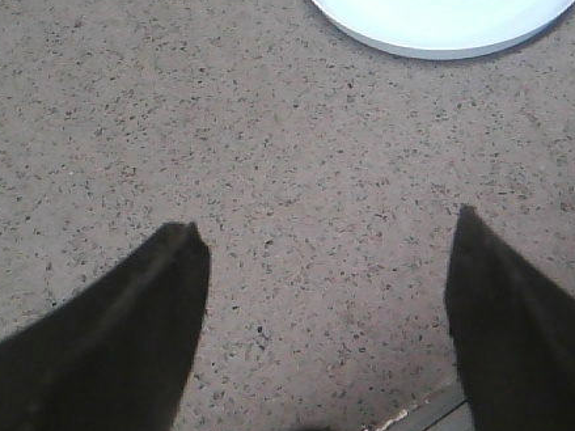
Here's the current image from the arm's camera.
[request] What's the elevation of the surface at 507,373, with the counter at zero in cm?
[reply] 18.8 centimeters
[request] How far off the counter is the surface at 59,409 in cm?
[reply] 21.5 centimeters
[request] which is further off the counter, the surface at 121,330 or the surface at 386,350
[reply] The surface at 121,330
